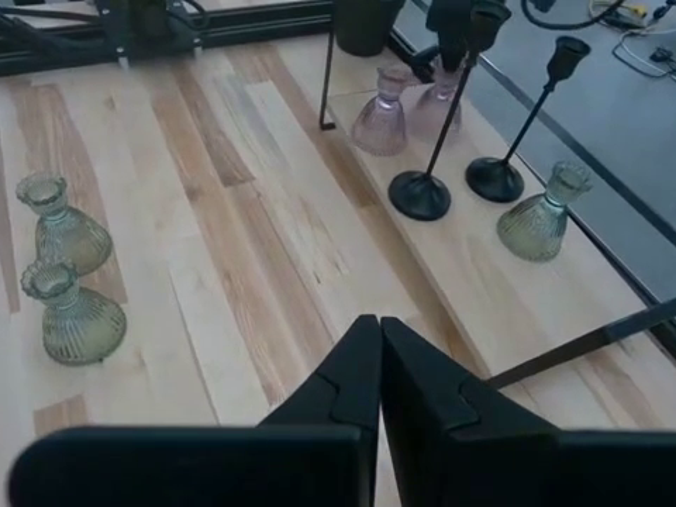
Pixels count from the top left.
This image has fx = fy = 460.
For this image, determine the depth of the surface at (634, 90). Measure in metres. 2.548 metres.
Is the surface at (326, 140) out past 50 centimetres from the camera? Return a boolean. True
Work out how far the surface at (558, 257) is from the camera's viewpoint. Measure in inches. 19.1 inches.
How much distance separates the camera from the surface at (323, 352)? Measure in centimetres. 43.4 centimetres.
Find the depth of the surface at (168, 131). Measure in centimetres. 58.8 centimetres.
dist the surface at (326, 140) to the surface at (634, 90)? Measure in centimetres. 266.8 centimetres.
